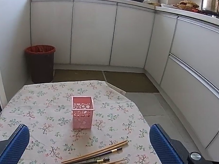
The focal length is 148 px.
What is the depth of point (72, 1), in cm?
116.7
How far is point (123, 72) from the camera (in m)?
1.60
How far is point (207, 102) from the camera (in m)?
0.66
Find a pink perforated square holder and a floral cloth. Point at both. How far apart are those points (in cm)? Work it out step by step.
Pink perforated square holder: at (82, 112), depth ≈ 49.1 cm
Floral cloth: at (42, 110), depth ≈ 60.3 cm
Offset in the image plane ≈ 17.9 cm
Depth offset = 60.3 - 49.1 = 11.2 cm
Distance = √(offset in the image plane² + depth offset²) = √(17.9² + 11.2²) = 21.1 cm
